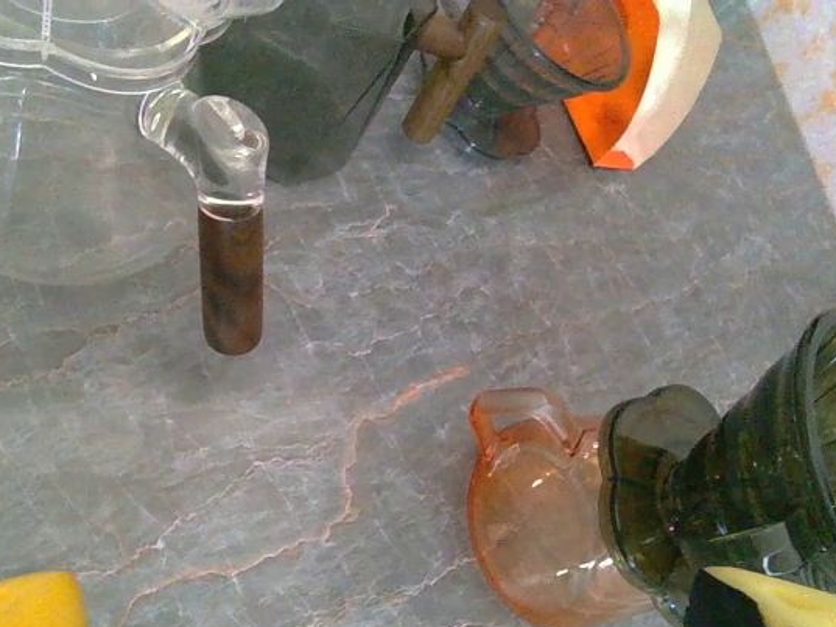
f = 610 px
Suppose a straight sweep across the picture passes the dripper and then the brown handle. Does it end on the left or right side? Left
To set a sponge in the same half of the image as the brown handle, should the robot put it in the left or right half? Left
To centre the dripper by trimming the frame, which side should I trim, right or left? Left
